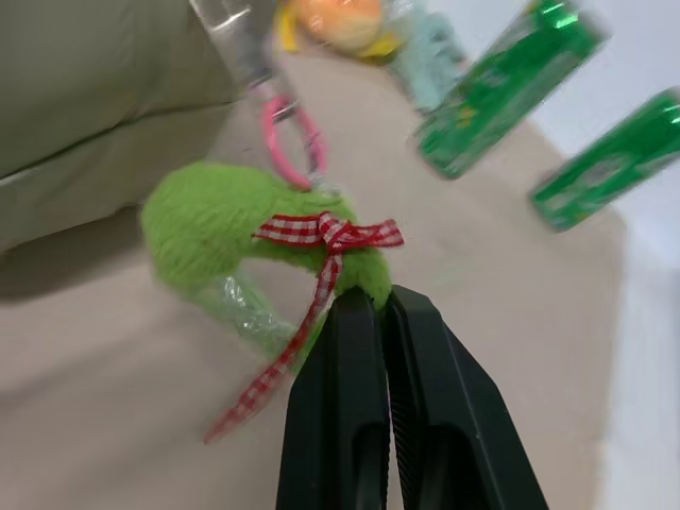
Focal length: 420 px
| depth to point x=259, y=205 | 3.9 inches |
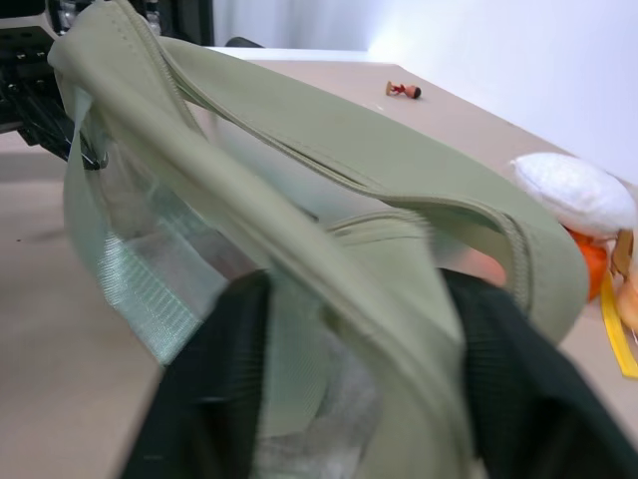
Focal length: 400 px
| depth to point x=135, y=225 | 7.1 inches |
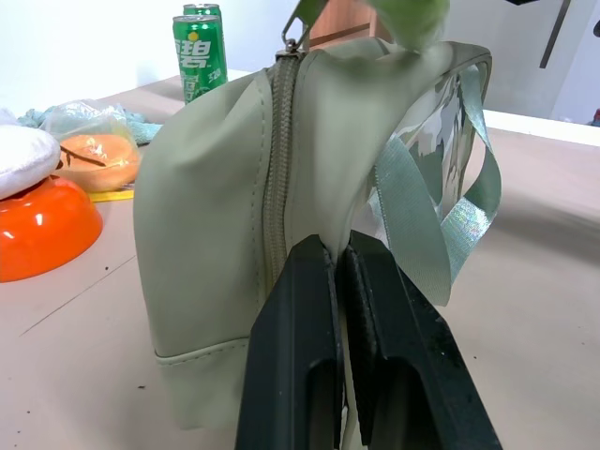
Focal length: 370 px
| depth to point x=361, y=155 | 3.5 inches |
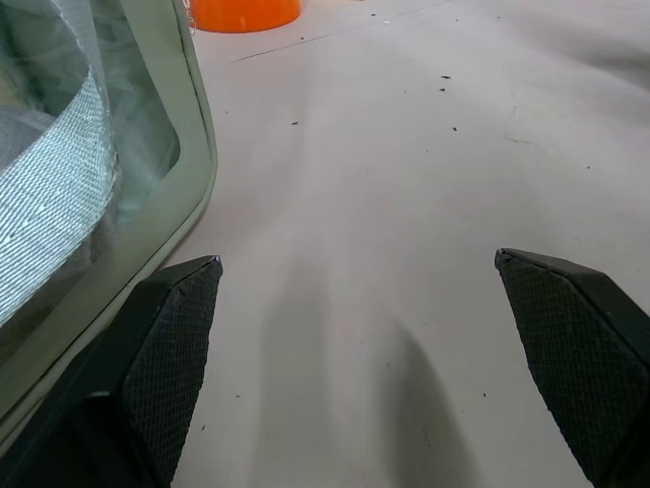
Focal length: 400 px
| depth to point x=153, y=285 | 3.0 inches |
